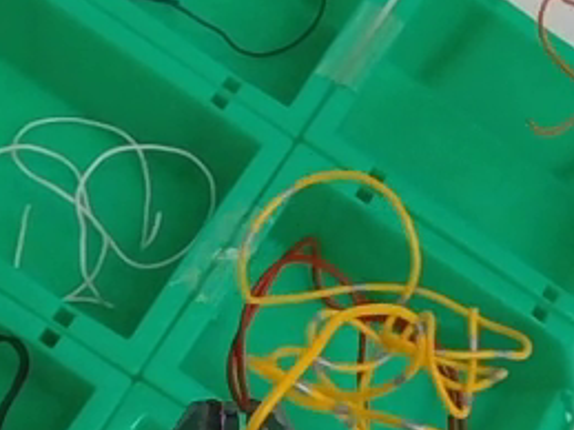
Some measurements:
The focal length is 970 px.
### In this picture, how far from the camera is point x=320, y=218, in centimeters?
42.0 cm

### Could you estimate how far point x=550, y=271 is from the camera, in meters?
0.498 m

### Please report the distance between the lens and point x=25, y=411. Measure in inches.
15.5 in

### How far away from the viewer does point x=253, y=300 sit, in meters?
0.404 m

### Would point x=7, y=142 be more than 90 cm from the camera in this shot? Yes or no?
no

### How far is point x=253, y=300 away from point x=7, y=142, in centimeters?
14.2 cm

